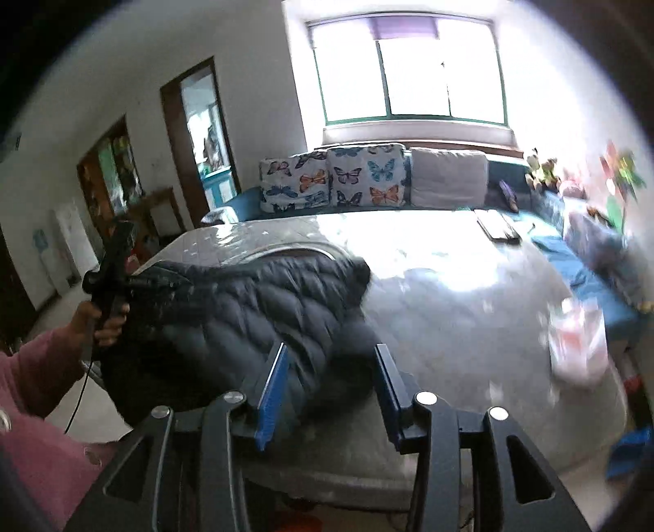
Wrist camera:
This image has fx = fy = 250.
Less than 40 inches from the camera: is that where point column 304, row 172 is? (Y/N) N.
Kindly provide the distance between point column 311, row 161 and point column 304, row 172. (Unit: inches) 4.4 inches.
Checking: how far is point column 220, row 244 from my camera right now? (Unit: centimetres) 67.9 centimetres.
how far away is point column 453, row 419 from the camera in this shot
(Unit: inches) 2.5 inches.
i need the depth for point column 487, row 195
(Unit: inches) 60.1 inches.
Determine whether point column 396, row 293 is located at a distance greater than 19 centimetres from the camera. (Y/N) Y.
